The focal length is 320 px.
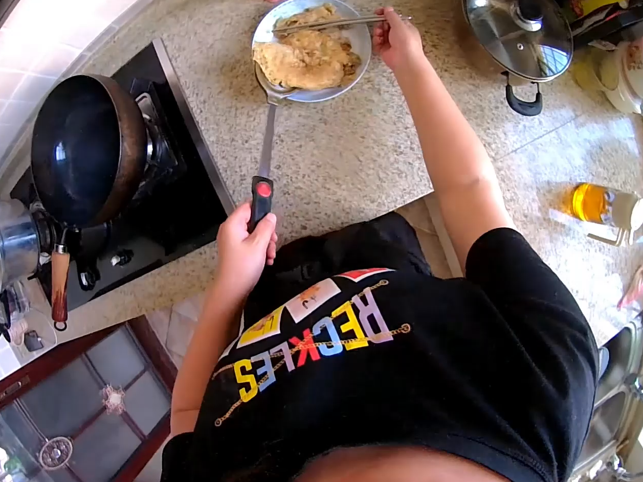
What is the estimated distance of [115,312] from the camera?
0.663 m

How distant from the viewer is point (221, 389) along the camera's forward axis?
22.8 centimetres

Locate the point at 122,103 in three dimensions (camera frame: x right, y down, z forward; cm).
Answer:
(-30.5, -21.0, 38.3)

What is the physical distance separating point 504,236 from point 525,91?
39.9 centimetres

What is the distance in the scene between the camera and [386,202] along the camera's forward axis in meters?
0.539

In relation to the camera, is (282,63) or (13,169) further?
(13,169)

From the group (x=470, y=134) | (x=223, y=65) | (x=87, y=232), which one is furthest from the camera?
(x=87, y=232)

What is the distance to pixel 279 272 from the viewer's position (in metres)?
0.410

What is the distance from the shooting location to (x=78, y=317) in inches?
28.28

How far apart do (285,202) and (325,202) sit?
7.1 cm

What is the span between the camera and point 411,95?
0.387 meters

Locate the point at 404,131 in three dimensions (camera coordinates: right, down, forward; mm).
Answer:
(145, -183, 503)

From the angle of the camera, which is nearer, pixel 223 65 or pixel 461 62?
pixel 461 62

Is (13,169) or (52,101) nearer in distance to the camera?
(52,101)

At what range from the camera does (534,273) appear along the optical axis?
0.221 metres

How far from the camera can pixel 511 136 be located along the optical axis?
47.8cm

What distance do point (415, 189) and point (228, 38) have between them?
1.483ft

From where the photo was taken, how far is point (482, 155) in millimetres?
342

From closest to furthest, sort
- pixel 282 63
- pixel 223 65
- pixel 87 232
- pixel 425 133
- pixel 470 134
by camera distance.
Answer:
pixel 470 134
pixel 425 133
pixel 282 63
pixel 223 65
pixel 87 232

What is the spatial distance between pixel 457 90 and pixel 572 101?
27.8cm

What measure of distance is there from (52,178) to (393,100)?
66.8cm

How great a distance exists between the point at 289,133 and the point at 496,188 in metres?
0.353

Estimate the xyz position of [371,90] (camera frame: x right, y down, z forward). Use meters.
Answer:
(0.090, -0.257, 0.496)
